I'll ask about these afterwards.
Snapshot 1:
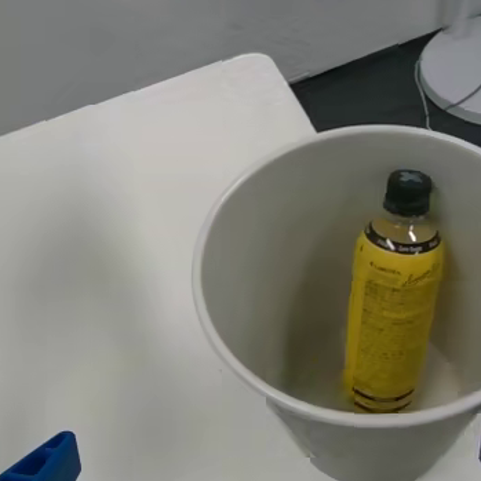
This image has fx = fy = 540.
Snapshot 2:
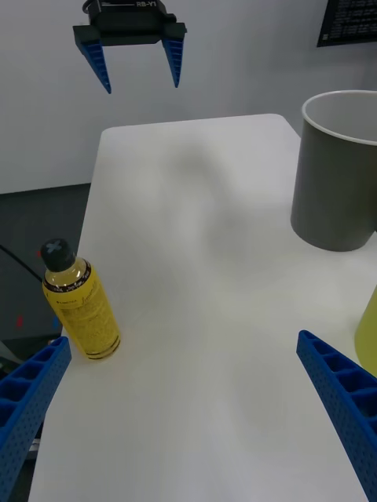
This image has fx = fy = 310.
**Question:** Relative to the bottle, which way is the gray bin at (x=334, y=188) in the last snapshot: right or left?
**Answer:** Right

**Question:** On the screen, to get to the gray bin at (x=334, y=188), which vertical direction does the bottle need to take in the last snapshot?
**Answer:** Up

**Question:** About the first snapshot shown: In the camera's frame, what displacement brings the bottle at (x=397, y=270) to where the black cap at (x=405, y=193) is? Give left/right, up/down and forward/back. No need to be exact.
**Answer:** 0.00 m to the right, 0.05 m up, 0.01 m back

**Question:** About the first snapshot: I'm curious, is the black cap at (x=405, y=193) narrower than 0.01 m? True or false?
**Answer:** False

